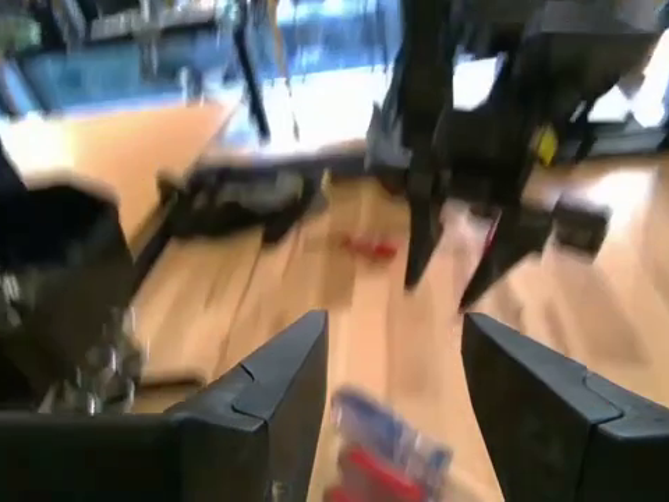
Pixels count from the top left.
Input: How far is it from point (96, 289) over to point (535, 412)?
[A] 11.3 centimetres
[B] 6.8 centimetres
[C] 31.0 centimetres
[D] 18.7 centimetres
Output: D
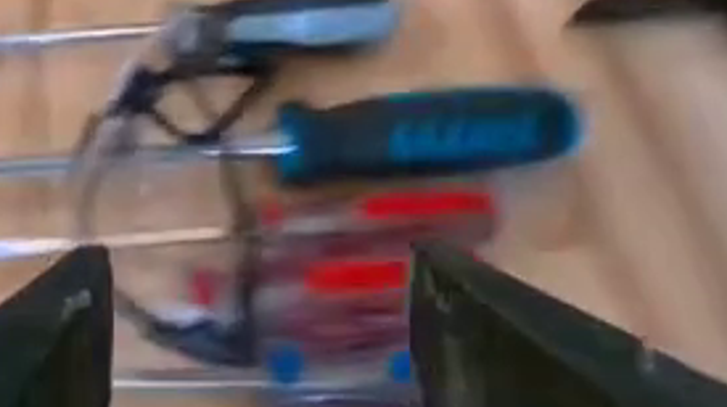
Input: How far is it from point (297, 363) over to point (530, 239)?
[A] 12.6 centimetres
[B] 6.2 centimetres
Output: A
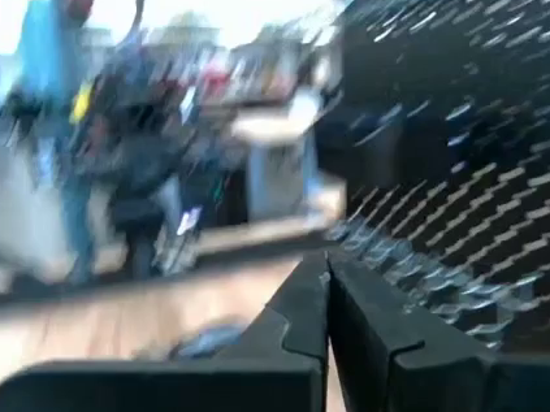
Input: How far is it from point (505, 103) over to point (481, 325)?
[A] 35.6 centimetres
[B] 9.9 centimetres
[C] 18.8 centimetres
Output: C
